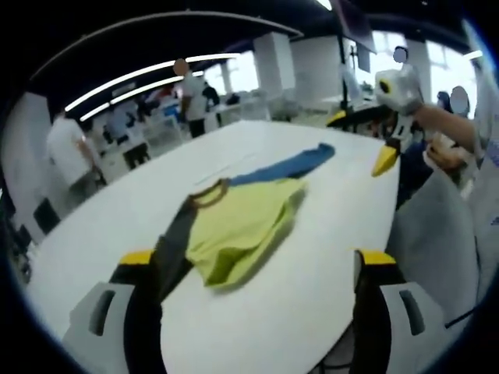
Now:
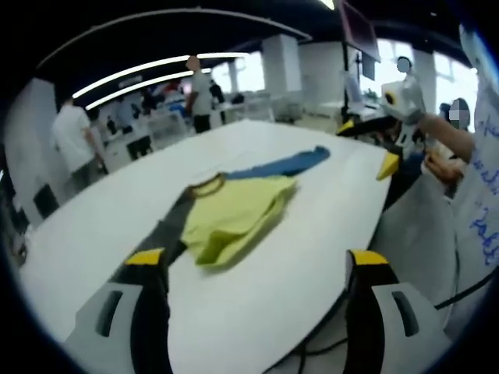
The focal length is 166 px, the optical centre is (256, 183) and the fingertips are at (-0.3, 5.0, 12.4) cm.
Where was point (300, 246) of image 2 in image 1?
[315, 256]
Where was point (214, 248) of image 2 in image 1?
[223, 267]
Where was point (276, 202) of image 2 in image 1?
[286, 208]
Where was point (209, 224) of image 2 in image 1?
[215, 239]
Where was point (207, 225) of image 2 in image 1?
[214, 240]
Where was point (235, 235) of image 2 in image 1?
[244, 250]
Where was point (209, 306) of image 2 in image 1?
[223, 329]
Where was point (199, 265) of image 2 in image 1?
[209, 286]
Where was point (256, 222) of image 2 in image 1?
[266, 233]
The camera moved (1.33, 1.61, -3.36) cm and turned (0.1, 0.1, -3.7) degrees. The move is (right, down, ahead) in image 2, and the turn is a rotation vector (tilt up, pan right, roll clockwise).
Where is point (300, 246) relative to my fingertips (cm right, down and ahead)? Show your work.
Same point in image 1: (315, 256)
Lens distortion: too large to triangulate
Depth by eye ~ 30.2 cm
Right of the camera ~ 8.7 cm
Down from the camera ~ 12.4 cm
Offset = (right, down, depth) - fingertips = (8.7, 12.4, 30.2) - (-0.3, 5.0, 12.4) = (9.0, 7.4, 17.8) cm
Would the fingertips close on that exact spot? no
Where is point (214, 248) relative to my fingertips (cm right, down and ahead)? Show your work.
Same point in image 1: (223, 267)
Lens distortion: too large to triangulate
Depth by eye ~ 27.8 cm
Right of the camera ~ -7.7 cm
Down from the camera ~ 11.9 cm
Offset = (right, down, depth) - fingertips = (-7.7, 11.9, 27.8) - (-0.3, 5.0, 12.4) = (-7.4, 6.9, 15.4) cm
Would the fingertips close on that exact spot? no
